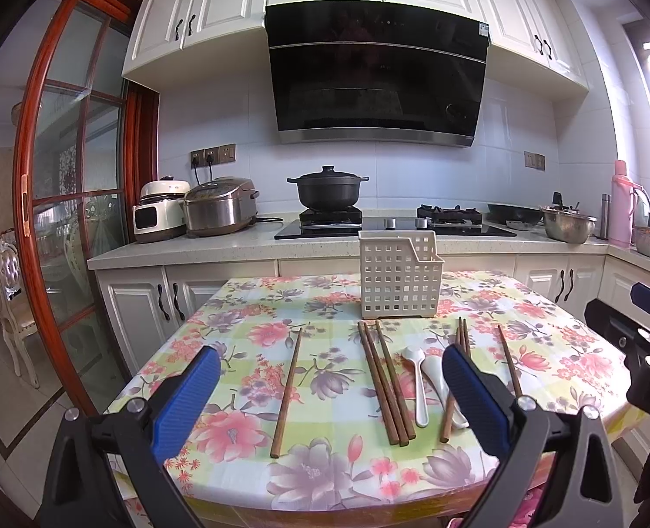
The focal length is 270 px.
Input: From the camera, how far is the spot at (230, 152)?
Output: I'd estimate 1.204 m.
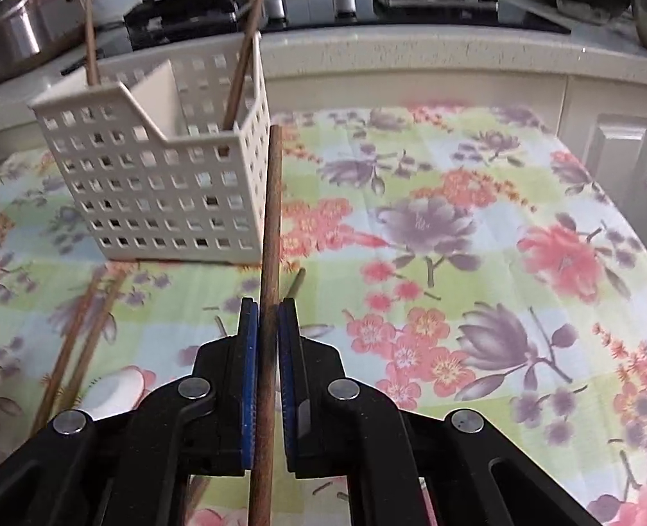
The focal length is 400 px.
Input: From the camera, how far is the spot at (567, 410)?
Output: I'd estimate 0.189 m.
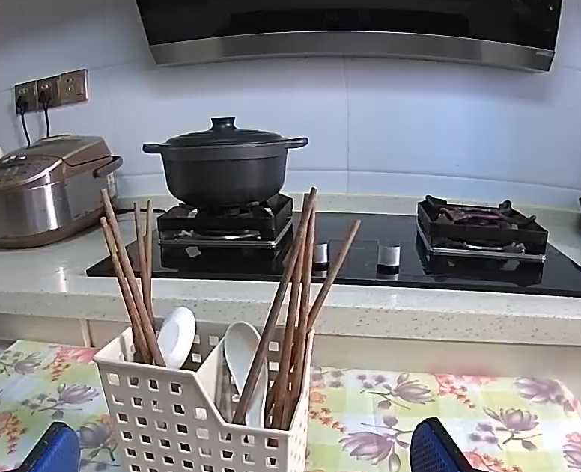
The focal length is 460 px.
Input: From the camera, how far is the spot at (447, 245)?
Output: I'd estimate 0.735 m.
